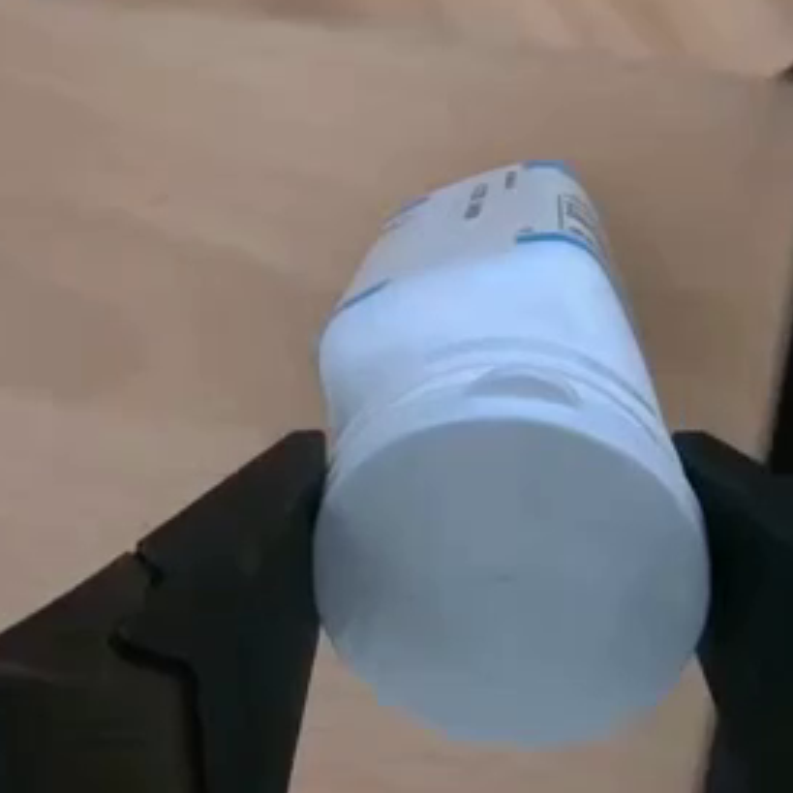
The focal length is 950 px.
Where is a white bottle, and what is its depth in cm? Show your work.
Position in the image: (512, 544)
Endpoints: (317, 533), (659, 413)
Span in the image = √((659 − 317)² + (533 − 413)²) = 362 px
Actual span ≈ 3.6 cm
Depth = focal length × actual span / span in the image = 950 × 3.6 / 362 = 9.4 cm
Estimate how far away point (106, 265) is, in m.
0.189
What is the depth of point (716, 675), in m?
0.092
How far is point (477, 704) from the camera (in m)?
0.091
